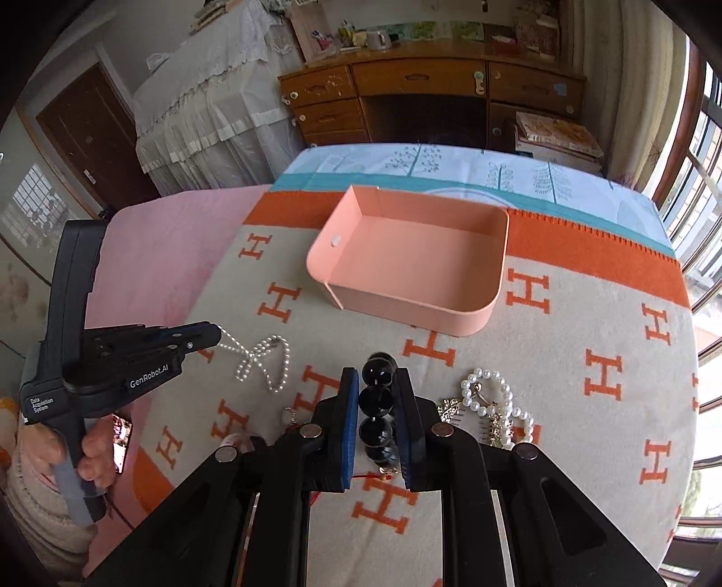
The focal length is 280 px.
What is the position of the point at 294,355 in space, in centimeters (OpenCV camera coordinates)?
(-7.8, 4.4, 26.5)

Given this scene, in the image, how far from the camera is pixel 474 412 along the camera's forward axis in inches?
8.07

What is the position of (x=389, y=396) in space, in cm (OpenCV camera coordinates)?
(0.7, 3.6, 11.3)

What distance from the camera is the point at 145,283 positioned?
62.0 cm

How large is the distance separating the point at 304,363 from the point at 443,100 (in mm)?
1081

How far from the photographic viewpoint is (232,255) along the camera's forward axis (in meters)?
0.363

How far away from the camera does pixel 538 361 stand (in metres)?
0.210

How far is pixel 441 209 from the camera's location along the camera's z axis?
27.5 cm

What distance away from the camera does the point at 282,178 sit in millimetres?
434

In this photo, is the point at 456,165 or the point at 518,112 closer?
the point at 456,165

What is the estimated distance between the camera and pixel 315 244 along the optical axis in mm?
262

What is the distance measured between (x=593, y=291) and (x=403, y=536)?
0.963ft

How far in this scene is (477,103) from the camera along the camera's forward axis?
741 mm

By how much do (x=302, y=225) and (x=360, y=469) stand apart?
11.91 inches

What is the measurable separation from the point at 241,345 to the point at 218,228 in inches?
19.52

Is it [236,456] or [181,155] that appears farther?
[181,155]

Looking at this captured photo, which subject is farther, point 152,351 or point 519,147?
point 519,147

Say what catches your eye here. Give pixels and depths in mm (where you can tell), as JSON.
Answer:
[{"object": "blanket", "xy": [587, 407], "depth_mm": 178}, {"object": "black bead bracelet", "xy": [378, 400]}, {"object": "pink tray", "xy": [474, 312]}]
